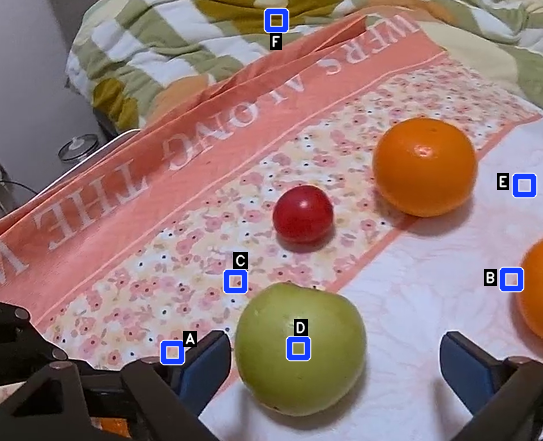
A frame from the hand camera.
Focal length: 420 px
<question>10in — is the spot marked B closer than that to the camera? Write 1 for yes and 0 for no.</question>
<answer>1</answer>
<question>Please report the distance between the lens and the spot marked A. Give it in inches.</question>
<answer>8.1in</answer>
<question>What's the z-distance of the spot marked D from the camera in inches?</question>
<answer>5.9in</answer>
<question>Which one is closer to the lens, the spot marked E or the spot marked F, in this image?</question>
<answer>the spot marked E</answer>
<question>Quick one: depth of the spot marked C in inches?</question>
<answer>9.0in</answer>
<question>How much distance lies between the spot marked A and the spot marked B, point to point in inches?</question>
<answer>7.1in</answer>
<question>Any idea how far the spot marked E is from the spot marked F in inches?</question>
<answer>29.8in</answer>
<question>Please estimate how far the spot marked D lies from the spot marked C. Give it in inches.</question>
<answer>3.3in</answer>
